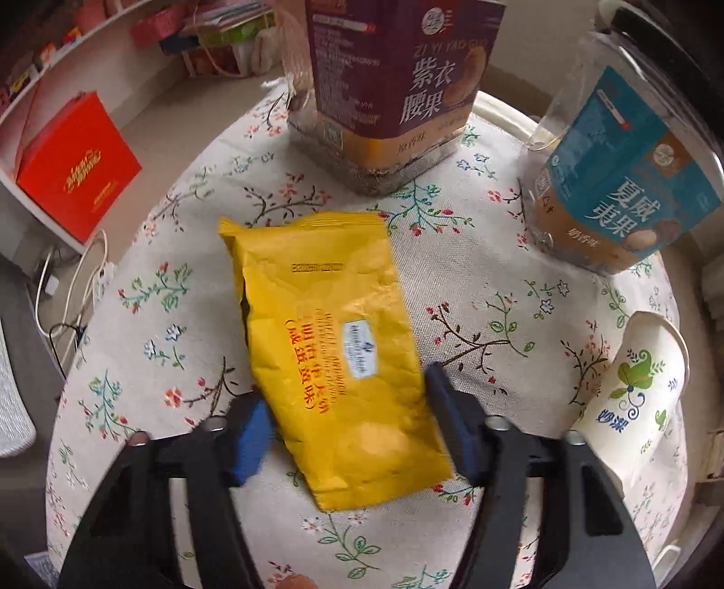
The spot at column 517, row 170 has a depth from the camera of 164 millimeters.
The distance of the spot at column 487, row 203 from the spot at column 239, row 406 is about 168 millimeters.
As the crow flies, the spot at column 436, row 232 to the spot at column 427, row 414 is 92 millimeters.
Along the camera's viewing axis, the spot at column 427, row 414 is 103 millimeters out.
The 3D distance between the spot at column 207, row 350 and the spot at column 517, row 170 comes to 230 millimeters.
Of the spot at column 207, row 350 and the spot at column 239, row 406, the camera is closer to the spot at column 239, row 406.
